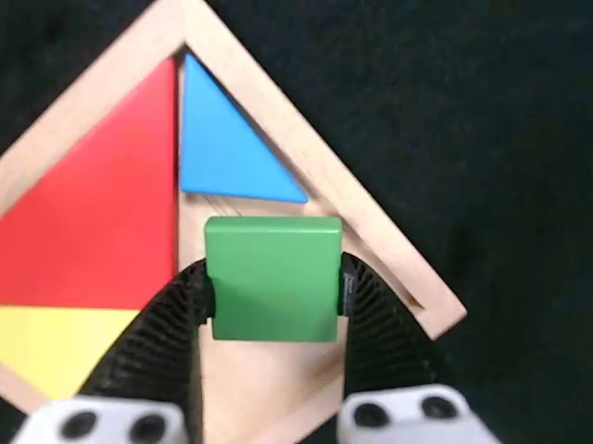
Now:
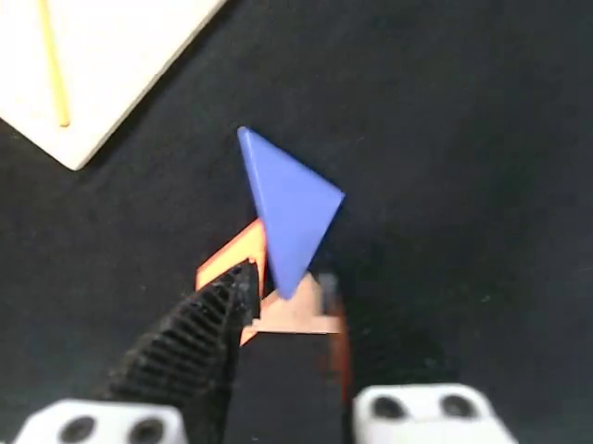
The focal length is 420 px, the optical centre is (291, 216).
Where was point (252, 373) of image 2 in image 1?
out of view
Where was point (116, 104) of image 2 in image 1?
out of view
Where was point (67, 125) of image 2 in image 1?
out of view
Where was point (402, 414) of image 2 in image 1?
on the gripper
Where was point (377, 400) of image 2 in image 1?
on the gripper
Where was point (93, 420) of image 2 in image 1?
on the gripper
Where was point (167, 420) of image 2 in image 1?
on the gripper
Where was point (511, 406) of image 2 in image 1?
out of view
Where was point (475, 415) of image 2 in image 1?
on the gripper
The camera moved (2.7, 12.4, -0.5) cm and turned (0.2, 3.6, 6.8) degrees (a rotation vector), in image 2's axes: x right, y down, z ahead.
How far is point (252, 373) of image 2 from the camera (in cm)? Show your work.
Same point in image 1: out of view, so can't triangulate
Estimated depth ≈ 18.6 cm
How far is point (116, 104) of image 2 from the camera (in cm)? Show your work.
Same point in image 1: out of view, so can't triangulate
Estimated depth ≈ 14.5 cm
